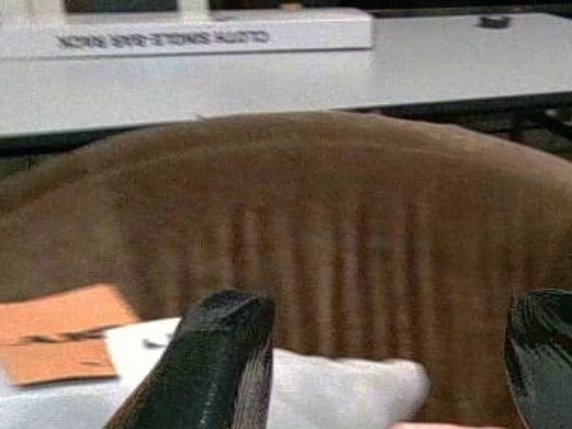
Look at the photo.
the depth at the surface at <344, 253> in cm? Answer in a sentence.

The surface at <344, 253> has a depth from the camera of 62.6 cm.

Which has the larger depth value, the surface at <333, 30> or the surface at <108, 174>? Answer in a sentence.

Comparing the surface at <108, 174> and the surface at <333, 30>, the more distant object is the surface at <333, 30>.

What is the direct line distance between the surface at <108, 174> and the surface at <460, 103> in cm? Answer in a sentence.

Measured point to point, the surface at <108, 174> and the surface at <460, 103> are 46.4 cm apart.

In this picture, how far from the camera is the surface at <156, 298> in cm? Tell me briefly.

The depth of the surface at <156, 298> is 62.5 cm.

Would the surface at <117, 221> be more than 100 cm from the camera in this shot? (yes/no)

No

The surface at <90, 32> or the surface at <460, 103>, which one's closer? Answer in a sentence.

Of the surface at <460, 103> and the surface at <90, 32>, the one in front from the camera's view is the surface at <460, 103>.

Give the 3D distance separating the surface at <117, 221> and the surface at <156, 298>. Give it in cm. Answer in a sentence.

Taking depth into account, the surface at <117, 221> and the surface at <156, 298> are 8.6 cm apart.

